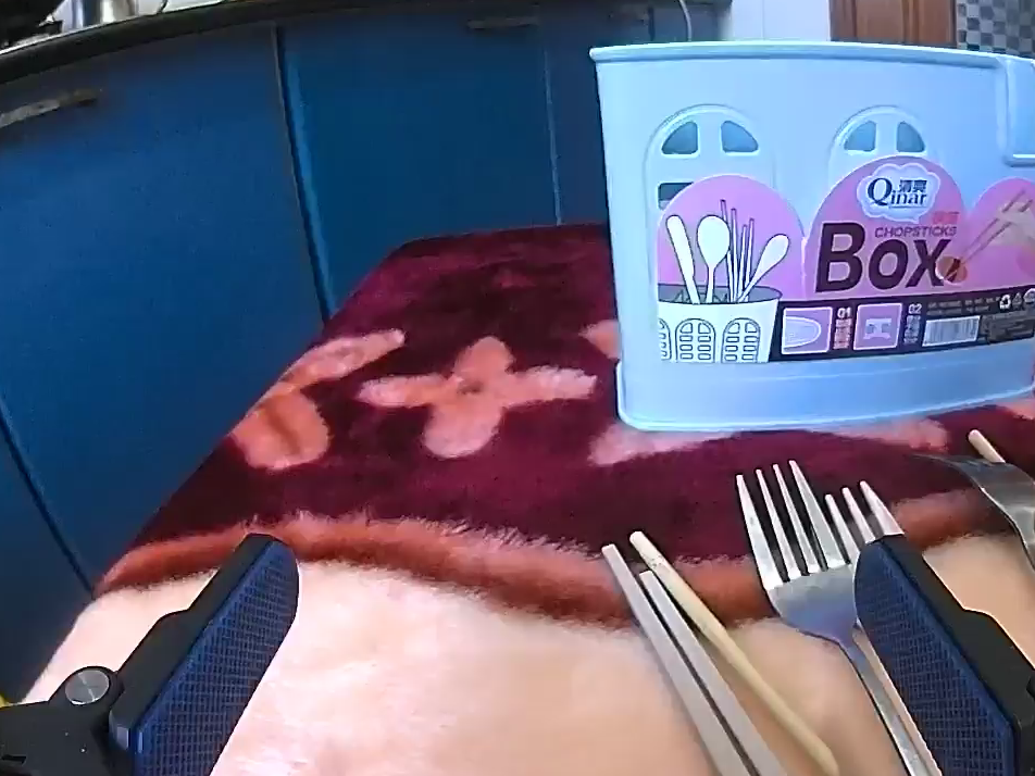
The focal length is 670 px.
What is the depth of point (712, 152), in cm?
21.0
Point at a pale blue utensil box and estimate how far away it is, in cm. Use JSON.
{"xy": [834, 227], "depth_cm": 21.3}
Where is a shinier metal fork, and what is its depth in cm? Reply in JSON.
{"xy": [810, 590], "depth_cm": 16.0}
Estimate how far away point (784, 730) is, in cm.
12.4
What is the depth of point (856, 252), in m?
0.22
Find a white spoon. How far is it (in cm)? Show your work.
Location: (713, 233)
Opposite edges: (713, 215), (713, 301)
Span in pixels = 301 - 215 = 86 px
Physical span ≈ 3.0 cm
Depth = focal length * physical span / span in pixels = 670 * 3.0 / 86 = 23.4 cm
